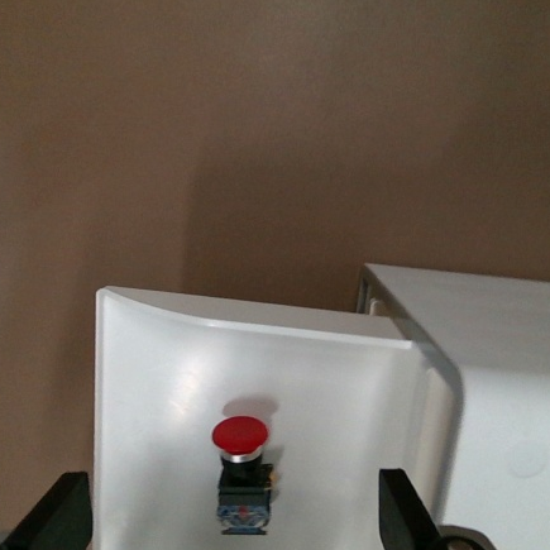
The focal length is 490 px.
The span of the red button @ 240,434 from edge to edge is 36 mm.
